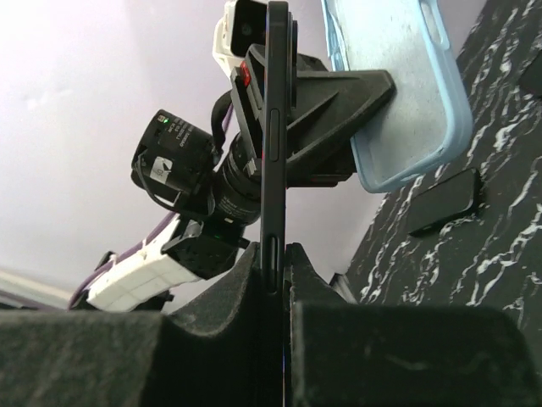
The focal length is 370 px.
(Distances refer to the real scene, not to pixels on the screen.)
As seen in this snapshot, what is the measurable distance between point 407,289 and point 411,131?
0.460m

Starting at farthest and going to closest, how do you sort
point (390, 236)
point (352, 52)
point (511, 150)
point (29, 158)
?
point (29, 158), point (390, 236), point (511, 150), point (352, 52)

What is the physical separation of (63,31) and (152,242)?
0.523 metres

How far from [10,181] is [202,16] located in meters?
0.497

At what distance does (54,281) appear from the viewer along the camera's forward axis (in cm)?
80.3

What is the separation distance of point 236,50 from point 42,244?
69.4 cm

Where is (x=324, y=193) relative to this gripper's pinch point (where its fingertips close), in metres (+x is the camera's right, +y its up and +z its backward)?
(0.116, 0.040, -0.642)

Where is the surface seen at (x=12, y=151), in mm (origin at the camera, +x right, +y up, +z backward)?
(-500, 101, -740)

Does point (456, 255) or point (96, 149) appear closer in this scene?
point (456, 255)

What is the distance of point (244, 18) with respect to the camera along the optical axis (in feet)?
0.926

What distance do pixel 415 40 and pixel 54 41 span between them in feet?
2.454

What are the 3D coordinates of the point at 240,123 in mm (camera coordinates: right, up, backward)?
(-21, 56, -258)

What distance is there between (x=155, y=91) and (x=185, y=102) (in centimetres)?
6.0

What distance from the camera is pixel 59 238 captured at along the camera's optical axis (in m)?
0.783

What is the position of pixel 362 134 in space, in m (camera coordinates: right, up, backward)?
(0.051, 0.039, -0.204)

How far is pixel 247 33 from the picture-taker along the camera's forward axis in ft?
0.940

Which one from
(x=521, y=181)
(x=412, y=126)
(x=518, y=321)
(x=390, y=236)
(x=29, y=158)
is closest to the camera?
(x=412, y=126)

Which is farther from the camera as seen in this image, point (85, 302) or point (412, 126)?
point (85, 302)

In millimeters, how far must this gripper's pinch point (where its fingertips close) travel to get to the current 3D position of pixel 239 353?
87

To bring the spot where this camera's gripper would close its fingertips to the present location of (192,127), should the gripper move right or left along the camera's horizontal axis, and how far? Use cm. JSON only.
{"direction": "left", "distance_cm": 6.5}

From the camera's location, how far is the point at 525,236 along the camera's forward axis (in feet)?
1.289

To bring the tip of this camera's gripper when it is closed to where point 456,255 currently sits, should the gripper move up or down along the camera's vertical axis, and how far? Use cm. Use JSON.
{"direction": "down", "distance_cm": 5.3}

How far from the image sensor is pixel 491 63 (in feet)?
1.943

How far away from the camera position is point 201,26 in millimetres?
708

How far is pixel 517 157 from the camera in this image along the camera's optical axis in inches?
17.88

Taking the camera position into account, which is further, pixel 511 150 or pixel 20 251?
pixel 20 251

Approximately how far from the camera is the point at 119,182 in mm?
764
